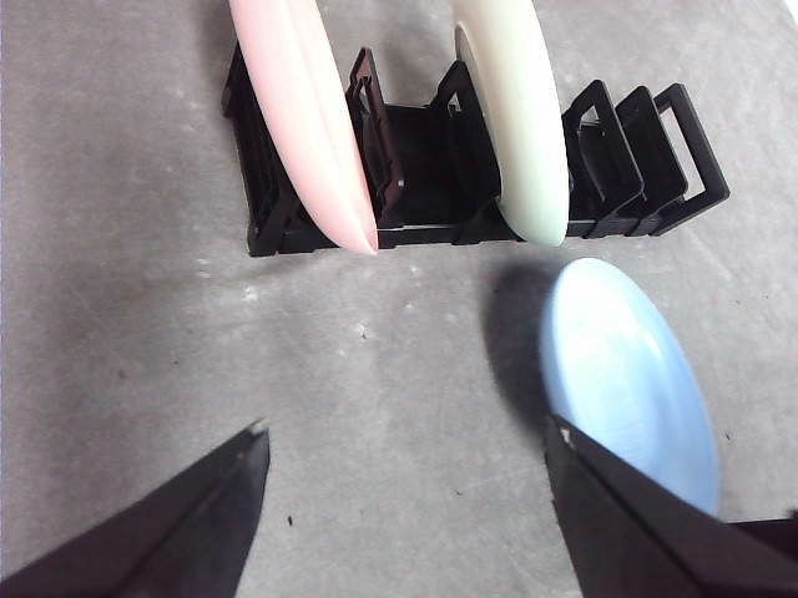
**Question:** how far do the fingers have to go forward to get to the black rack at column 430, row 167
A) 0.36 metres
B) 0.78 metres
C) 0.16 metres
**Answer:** A

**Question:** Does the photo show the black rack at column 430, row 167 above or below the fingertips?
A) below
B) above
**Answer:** B

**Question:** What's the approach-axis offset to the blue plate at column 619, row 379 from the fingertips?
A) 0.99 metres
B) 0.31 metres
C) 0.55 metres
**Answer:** B

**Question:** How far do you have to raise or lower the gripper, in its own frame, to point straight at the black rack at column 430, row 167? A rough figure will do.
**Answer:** 0.01 metres up.

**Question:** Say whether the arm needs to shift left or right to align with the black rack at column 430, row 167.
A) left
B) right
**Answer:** B

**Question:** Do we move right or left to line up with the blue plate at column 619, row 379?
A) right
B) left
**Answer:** A

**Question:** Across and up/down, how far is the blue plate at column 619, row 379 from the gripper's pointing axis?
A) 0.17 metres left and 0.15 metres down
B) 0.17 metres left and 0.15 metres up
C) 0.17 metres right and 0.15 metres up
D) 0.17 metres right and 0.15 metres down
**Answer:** D

